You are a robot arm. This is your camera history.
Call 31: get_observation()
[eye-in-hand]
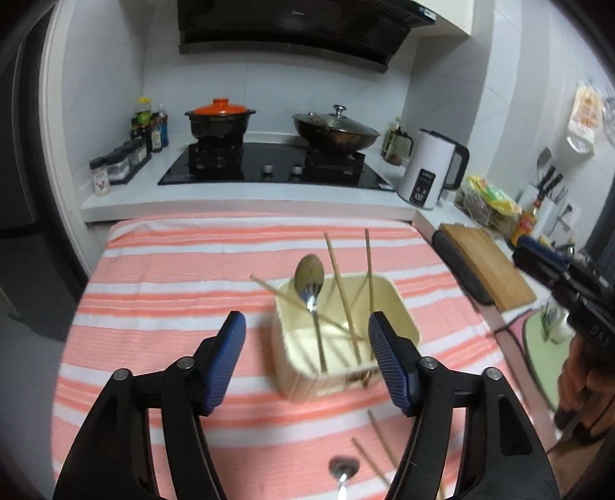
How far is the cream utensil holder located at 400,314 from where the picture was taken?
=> Approximately 28.6 cm.
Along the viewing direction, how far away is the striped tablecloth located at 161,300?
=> Approximately 36.0 cm.
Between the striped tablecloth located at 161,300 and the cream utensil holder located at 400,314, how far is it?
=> Approximately 38.4 cm.
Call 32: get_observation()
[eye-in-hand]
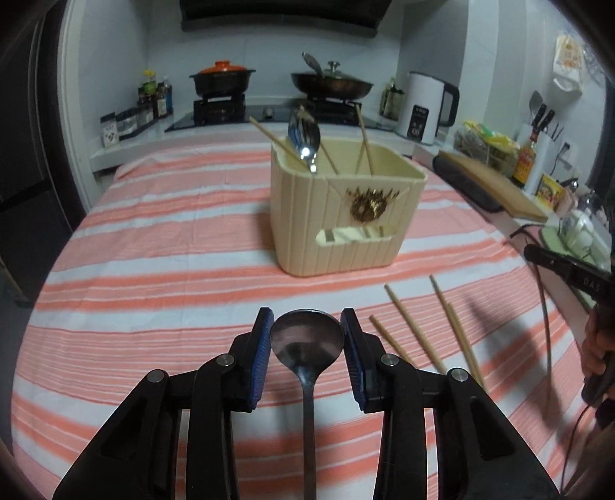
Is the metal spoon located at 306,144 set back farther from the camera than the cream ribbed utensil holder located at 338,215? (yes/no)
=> Yes.
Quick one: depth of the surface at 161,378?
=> Approximately 6.3 cm.
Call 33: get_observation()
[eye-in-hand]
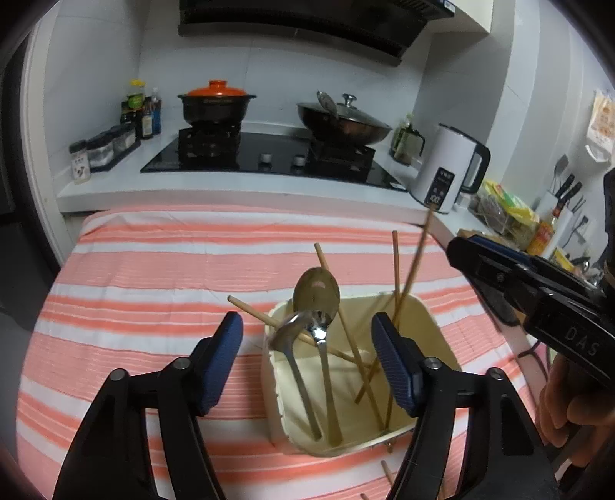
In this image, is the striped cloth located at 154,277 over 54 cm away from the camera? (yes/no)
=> No.
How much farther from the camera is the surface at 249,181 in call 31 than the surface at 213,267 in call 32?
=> 36.2 cm.
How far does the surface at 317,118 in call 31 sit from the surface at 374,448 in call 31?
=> Approximately 65.0 cm.
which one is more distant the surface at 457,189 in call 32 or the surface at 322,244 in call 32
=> The surface at 457,189 in call 32.
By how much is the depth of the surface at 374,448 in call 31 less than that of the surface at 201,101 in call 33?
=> 27.2 cm.
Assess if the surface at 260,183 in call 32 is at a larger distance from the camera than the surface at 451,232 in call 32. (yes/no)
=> Yes.
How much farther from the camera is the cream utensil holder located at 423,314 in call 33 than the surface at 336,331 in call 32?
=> 10.7 cm.
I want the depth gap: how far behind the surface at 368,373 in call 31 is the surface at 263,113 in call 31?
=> Approximately 69.2 cm.
